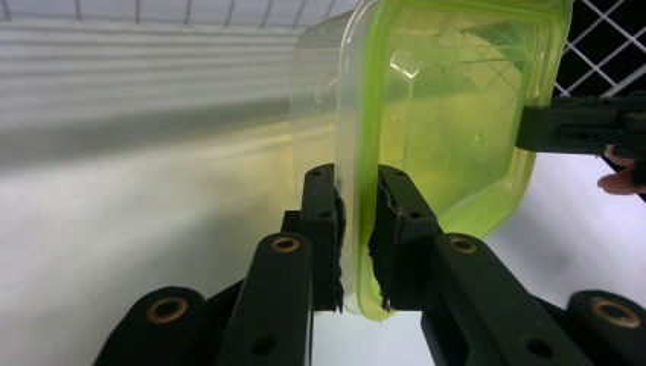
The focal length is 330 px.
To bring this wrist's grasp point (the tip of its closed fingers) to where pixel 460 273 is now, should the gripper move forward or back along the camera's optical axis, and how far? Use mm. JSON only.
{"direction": "back", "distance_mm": 52}

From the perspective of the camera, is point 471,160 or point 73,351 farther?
point 471,160

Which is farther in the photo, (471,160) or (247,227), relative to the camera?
(471,160)

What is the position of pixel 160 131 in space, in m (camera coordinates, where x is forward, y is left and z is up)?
(0.147, 0.072, 0.023)

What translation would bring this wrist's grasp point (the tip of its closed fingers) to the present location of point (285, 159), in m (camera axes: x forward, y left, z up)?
(0.056, 0.029, 0.020)

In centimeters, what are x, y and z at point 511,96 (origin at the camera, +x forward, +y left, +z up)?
(17.9, -10.3, 4.7)

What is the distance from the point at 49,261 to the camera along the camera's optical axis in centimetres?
10.5

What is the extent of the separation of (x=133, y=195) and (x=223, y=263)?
0.043 m

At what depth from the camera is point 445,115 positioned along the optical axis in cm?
16.5

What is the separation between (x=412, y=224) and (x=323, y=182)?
3.0 centimetres

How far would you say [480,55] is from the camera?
0.530 ft

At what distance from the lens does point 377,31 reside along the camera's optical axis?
3.07 inches

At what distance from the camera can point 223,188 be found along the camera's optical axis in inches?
5.73

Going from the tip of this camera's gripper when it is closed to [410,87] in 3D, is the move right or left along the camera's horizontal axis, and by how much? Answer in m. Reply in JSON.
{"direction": "right", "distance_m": 0.029}

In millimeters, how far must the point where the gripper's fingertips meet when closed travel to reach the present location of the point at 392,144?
46

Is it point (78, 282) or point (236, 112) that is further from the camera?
point (236, 112)

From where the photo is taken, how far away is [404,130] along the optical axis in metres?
0.150

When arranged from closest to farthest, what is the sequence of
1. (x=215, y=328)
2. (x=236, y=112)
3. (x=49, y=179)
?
(x=215, y=328) → (x=49, y=179) → (x=236, y=112)

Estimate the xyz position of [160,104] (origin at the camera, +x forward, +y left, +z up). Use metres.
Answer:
(0.155, 0.076, 0.037)

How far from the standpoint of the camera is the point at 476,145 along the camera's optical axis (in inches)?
7.22

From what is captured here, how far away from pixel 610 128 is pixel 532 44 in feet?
0.190

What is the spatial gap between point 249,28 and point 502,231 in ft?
0.739

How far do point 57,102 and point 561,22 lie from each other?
0.235 meters

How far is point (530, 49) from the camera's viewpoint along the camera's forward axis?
0.558ft

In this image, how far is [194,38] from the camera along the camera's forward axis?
189 mm

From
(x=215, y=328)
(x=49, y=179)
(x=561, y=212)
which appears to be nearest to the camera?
(x=215, y=328)

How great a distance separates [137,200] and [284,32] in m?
0.159
